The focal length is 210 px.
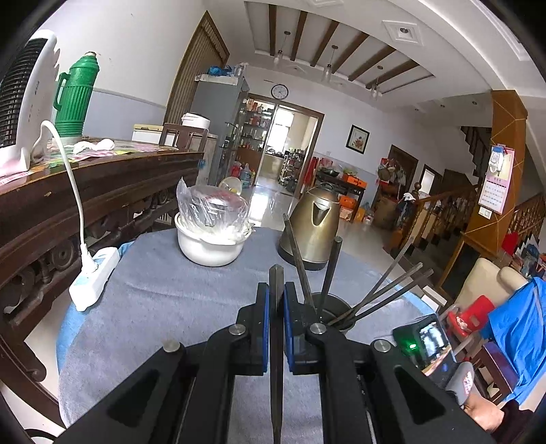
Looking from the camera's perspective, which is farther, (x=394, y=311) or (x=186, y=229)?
(x=394, y=311)

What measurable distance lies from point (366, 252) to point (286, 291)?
282.1 cm

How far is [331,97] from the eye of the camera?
3730mm

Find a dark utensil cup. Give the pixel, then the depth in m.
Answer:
(333, 309), 0.294 m

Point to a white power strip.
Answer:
[94, 278]

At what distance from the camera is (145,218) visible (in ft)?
1.71

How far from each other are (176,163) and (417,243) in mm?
3357

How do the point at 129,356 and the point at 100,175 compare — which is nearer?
the point at 129,356

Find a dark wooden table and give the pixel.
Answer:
(85, 184)

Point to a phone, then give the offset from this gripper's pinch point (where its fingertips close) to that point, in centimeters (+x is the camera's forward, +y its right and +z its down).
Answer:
(430, 342), offset (2.8, 17.5, 8.4)

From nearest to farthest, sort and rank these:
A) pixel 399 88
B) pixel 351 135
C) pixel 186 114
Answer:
pixel 186 114 → pixel 399 88 → pixel 351 135

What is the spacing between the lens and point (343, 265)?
0.65 metres

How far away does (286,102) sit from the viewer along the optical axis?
383.4 centimetres

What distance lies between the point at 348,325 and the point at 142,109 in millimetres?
2183

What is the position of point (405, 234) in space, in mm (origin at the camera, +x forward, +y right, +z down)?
(2722, 2020, 0)

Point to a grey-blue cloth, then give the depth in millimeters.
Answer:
[164, 301], 313 millimeters

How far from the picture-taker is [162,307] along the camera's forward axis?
29.8 centimetres

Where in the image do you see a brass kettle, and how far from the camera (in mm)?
(316, 229), 526 mm

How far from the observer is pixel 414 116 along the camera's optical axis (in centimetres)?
346.3

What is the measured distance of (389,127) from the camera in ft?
12.77

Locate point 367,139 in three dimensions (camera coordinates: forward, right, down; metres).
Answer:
(4.066, 2.149, -2.153)

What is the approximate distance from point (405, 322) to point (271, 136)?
185.20 inches

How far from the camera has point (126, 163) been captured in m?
0.35
